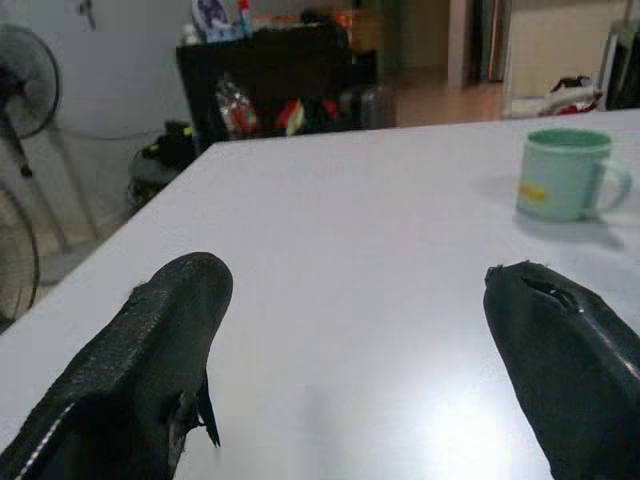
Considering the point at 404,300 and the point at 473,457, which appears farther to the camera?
the point at 404,300

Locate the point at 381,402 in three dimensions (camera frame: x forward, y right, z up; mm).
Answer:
(264, 37, -106)

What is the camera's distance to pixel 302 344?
0.316 metres

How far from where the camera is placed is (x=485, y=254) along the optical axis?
38.9 cm

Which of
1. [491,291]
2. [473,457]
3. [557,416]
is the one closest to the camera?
[557,416]

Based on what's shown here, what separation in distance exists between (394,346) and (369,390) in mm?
43

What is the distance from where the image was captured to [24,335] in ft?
1.220

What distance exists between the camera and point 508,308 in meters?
0.090

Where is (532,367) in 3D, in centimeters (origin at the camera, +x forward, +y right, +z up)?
(8.1, 4.2, -2.6)

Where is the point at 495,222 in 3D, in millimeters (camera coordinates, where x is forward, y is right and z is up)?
(434, 182, 18)

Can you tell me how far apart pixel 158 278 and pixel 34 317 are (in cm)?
40.4

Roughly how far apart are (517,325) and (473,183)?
0.460 m

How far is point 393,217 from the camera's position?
0.469 metres

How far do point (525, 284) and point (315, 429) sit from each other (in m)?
0.206

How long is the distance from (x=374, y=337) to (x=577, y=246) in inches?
8.70

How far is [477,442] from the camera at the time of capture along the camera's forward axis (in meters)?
0.234

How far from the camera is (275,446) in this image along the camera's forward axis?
0.246m

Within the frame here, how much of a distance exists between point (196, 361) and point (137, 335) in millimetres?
18

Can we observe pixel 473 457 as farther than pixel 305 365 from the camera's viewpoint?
No

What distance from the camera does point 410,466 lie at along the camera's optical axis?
0.744 ft

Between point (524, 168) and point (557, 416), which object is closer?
point (557, 416)

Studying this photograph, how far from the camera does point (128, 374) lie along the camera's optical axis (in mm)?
59

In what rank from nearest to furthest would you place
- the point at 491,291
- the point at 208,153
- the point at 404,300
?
1. the point at 491,291
2. the point at 404,300
3. the point at 208,153
